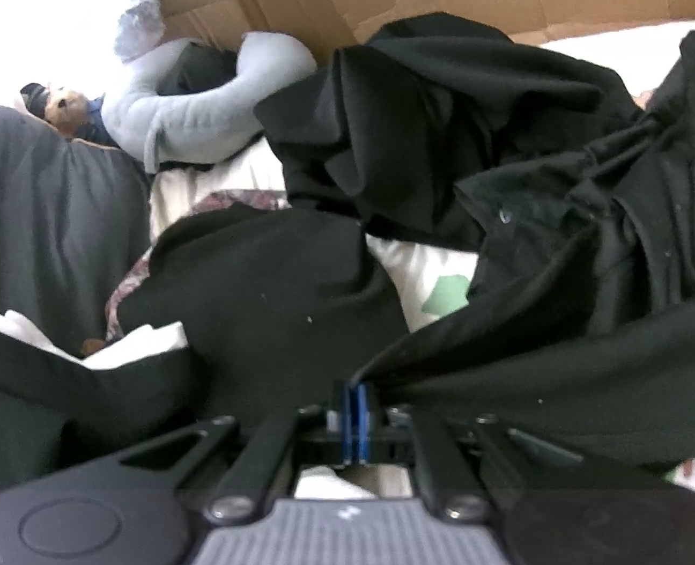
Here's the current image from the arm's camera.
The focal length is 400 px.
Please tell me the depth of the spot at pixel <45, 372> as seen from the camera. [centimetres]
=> 21.8
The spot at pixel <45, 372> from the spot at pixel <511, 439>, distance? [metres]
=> 0.290
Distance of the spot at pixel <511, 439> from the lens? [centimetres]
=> 7.9
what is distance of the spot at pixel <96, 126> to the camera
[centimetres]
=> 46.6
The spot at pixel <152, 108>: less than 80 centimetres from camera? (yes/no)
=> Yes.
